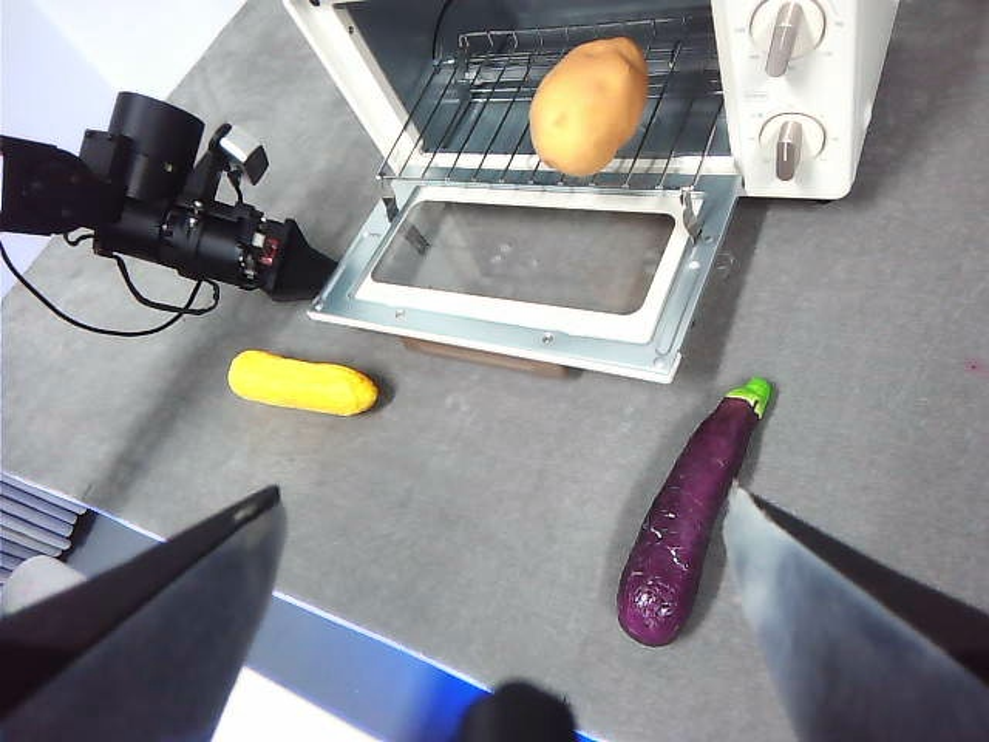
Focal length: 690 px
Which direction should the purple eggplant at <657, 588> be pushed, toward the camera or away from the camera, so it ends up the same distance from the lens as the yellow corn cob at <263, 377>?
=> Away from the camera.
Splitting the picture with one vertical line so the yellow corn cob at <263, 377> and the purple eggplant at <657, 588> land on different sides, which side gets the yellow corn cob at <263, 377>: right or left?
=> Left.
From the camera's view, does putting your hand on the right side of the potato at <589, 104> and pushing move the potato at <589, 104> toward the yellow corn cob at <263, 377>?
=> Yes.
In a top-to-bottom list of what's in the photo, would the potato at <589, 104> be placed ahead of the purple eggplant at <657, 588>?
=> Yes.
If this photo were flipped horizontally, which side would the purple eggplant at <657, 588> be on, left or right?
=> Left.
